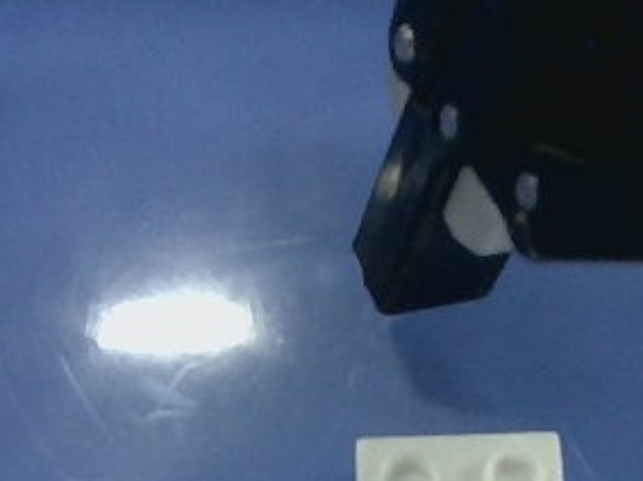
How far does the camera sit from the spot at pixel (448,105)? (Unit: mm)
134mm.
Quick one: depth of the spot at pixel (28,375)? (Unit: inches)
7.5in.
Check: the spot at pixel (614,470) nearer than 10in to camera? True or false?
True.
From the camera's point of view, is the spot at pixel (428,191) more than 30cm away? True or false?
False.
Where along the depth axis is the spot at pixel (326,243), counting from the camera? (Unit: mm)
198mm.
